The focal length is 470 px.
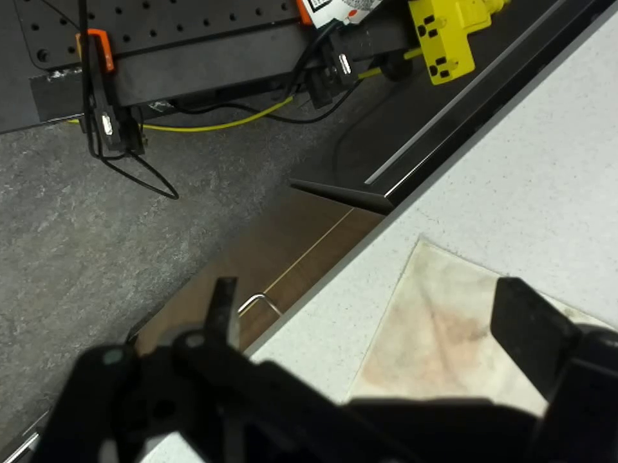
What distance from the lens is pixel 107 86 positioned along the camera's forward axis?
0.42 metres

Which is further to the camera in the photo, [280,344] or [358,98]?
[358,98]

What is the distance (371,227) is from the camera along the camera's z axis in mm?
551

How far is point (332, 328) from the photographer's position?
1.632ft

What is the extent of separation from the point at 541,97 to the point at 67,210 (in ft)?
4.00

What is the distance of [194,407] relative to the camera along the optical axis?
11.3cm

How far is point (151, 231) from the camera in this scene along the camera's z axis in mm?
1345

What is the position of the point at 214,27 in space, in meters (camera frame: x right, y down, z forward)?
(-0.089, -0.192, 0.439)

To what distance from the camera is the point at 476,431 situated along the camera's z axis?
91mm

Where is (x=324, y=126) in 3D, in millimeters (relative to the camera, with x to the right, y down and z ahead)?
(44, -304, 1372)

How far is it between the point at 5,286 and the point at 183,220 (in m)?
0.55

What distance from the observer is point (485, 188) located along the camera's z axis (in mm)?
504

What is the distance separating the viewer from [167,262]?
1368 millimetres

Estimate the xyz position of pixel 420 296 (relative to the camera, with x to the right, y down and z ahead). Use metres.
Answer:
(0.117, 0.069, 0.509)

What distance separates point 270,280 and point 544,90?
16.10 inches

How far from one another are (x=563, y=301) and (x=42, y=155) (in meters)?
1.27

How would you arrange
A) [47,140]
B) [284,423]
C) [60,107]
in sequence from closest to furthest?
[284,423]
[60,107]
[47,140]

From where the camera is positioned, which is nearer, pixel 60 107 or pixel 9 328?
pixel 60 107

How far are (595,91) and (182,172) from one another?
1.05 meters

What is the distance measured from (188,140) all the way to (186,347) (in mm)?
1273

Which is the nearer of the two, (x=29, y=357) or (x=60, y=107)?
(x=60, y=107)

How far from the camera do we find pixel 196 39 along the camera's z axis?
441 millimetres

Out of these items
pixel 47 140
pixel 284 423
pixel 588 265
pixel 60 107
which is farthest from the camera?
pixel 47 140
